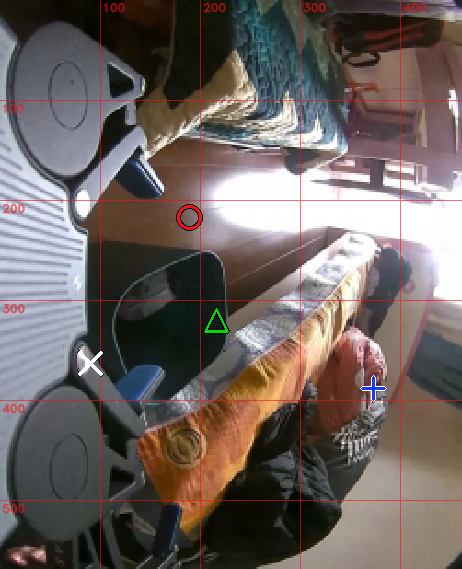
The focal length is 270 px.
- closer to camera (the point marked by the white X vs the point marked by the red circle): point marked by the white X
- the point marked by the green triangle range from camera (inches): 18.8
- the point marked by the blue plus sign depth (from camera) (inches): 31.0
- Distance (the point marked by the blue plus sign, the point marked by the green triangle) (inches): 27.5
